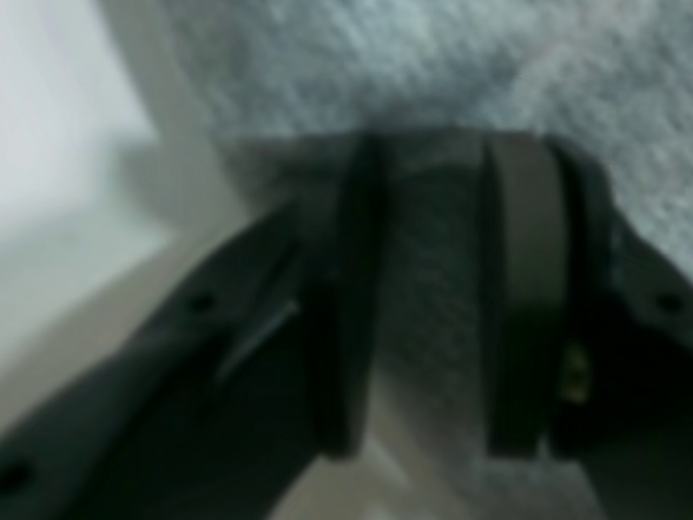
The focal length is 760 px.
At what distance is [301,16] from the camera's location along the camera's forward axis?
9.2 cm

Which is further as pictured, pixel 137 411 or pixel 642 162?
pixel 642 162

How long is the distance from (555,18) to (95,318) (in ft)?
0.23

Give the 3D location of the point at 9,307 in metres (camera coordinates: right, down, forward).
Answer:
(-0.042, 0.006, 0.102)

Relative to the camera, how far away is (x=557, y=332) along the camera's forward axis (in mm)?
75

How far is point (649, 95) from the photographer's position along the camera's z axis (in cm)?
9.9

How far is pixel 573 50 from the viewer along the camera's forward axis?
96mm

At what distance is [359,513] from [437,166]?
0.05 meters

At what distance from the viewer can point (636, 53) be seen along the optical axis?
98 mm

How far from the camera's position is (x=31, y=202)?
101mm

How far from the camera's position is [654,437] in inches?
2.77

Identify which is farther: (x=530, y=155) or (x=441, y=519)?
(x=441, y=519)

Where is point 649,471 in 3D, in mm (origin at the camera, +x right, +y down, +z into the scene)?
(29, 21, 71)

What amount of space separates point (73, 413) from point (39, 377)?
42 millimetres

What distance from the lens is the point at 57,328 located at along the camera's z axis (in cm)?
10.2

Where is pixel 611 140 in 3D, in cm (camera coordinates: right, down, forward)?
(3.6, -1.6, 10.0)

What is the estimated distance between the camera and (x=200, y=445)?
70 mm

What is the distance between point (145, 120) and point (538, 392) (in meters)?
0.06

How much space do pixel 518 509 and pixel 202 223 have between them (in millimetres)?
56

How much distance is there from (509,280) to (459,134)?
0.03m
